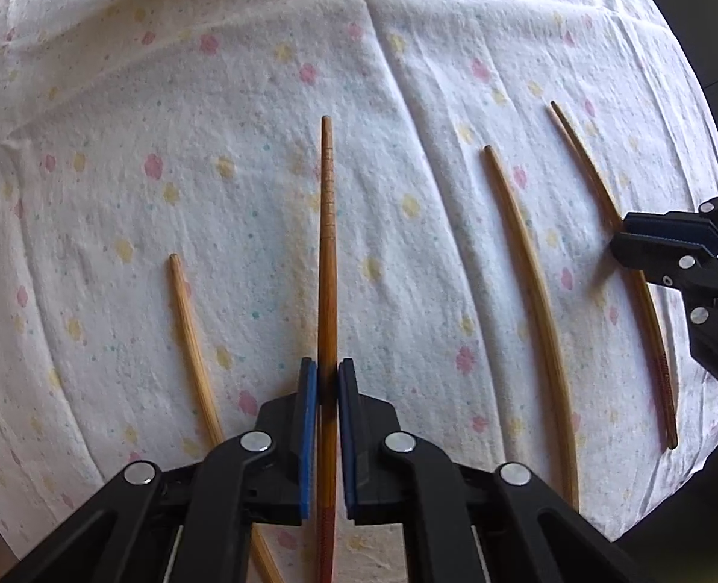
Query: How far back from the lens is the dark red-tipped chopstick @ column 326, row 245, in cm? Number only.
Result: 12
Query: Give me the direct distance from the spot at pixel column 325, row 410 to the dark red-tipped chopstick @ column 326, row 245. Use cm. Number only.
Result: 6
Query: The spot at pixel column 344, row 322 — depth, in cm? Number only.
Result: 13
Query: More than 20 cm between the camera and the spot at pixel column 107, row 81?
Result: no
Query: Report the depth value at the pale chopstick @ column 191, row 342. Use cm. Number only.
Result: 12
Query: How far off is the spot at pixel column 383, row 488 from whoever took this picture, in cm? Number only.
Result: 7
